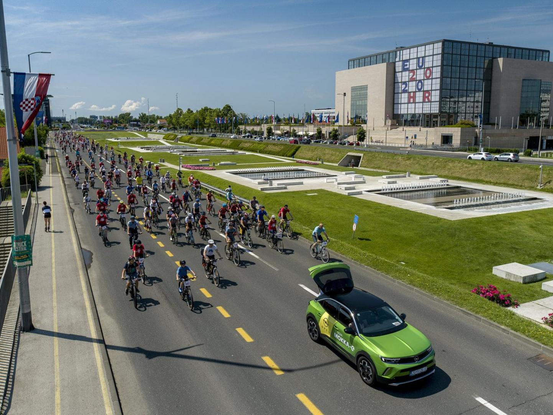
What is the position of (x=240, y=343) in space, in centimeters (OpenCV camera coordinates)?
(-101, 382, 1214)

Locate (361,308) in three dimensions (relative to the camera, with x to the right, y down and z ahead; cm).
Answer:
(223, 262, 1116)

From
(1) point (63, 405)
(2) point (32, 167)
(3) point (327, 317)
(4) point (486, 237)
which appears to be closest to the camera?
(1) point (63, 405)

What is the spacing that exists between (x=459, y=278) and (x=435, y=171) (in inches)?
1408

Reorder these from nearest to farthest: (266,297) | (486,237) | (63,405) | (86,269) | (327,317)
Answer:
1. (63,405)
2. (327,317)
3. (266,297)
4. (86,269)
5. (486,237)

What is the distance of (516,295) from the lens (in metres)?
16.0

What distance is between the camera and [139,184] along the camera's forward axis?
3554cm

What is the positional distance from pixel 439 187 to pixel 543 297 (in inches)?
1109

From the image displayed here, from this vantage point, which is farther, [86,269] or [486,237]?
[486,237]

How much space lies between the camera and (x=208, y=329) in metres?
13.0

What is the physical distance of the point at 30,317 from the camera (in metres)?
12.9

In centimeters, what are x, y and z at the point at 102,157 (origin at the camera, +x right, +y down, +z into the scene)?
(-2763, -790, 6901)

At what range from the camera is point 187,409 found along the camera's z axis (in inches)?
366

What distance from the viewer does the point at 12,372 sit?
34.9 ft

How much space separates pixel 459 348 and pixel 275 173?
141 ft

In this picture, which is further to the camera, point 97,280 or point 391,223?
point 391,223

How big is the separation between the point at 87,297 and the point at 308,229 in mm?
13199

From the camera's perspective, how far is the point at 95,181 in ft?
151

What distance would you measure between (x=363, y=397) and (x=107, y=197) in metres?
25.9

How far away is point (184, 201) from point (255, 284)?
46.4 ft

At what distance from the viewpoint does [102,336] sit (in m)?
12.6

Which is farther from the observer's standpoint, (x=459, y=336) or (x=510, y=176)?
(x=510, y=176)

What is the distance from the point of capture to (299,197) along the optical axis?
3615cm
